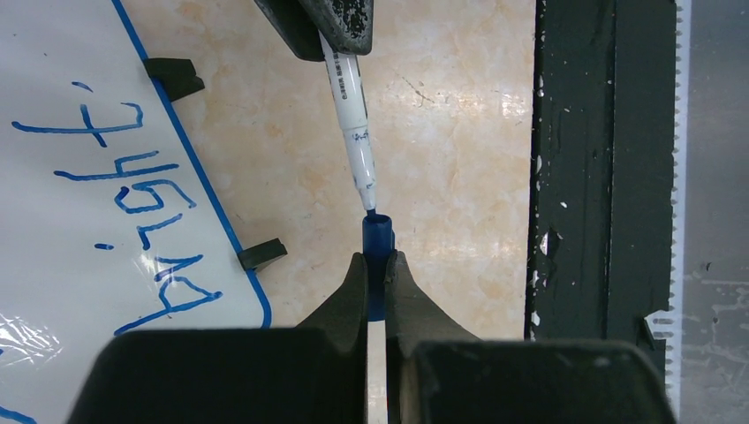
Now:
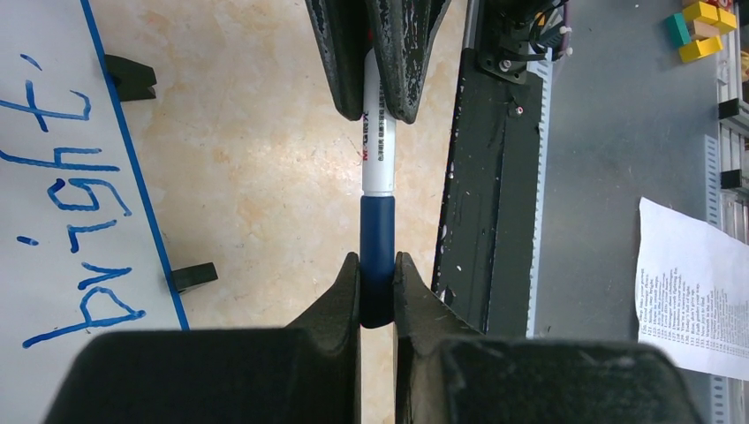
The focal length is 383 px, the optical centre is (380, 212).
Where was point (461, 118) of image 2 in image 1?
[547, 16]
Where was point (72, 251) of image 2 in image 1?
[145, 248]
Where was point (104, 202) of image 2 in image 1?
[168, 199]
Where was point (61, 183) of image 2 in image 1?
[125, 190]
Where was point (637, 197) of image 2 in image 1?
out of view
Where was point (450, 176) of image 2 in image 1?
[539, 94]
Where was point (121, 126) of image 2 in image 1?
[174, 124]
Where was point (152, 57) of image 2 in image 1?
[194, 48]
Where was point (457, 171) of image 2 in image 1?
[548, 86]
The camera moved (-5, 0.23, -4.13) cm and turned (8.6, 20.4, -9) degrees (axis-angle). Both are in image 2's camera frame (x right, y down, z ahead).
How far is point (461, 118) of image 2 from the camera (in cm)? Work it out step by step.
In image 1: (547, 16)
Lens distortion: small
Without the rotation = (547, 16) rotated by (-8.6, -20.4, 9) degrees = (417, 112)
Disparity in x = 417 - 461 = -44 px
Pixels from centre = 417 - 380 = 37 px
Depth = (focal length * move right - pixels from centre * move ahead) / disparity = (383 * (-5) - 37 * (-4.13)) / (-44) = (-1915 - (-152.81)) / (-44) = -1762.19 / (-44) = 40.0 cm
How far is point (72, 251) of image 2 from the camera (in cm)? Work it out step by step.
In image 1: (145, 248)
Lens distortion: small
Without the rotation = (145, 248) rotated by (-8.6, -20.4, 9) degrees = (-129, 266)
Disparity in x = -129 - 72 = -201 px
Pixels from centre = -129 - 380 = -509 px
Depth = (focal length * move right - pixels from centre * move ahead) / disparity = (383 * (-5) - (-509) * (-4.13)) / (-201) = (-1915 - 2102.17) / (-201) = -4017.17 / (-201) = 20.0 cm
